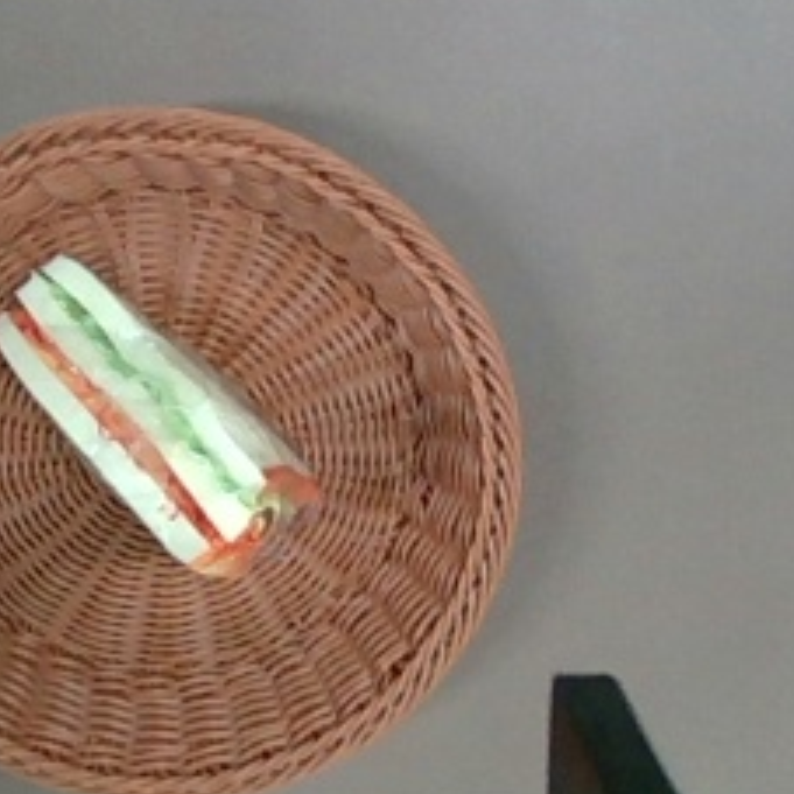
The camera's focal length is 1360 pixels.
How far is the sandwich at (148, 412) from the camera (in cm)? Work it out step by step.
Real size ≈ 5.5 cm
Endpoints: (95, 466), (198, 362)
Apparent size = √((198 − 95)² + (466 − 362)²) = 146 px
Distance = focal length × real size ÷ apparent size = 1360 × 5.5 ÷ 146 = 51.2 cm
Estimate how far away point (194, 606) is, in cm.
60.1
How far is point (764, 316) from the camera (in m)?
0.600
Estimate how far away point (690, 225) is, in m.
0.593
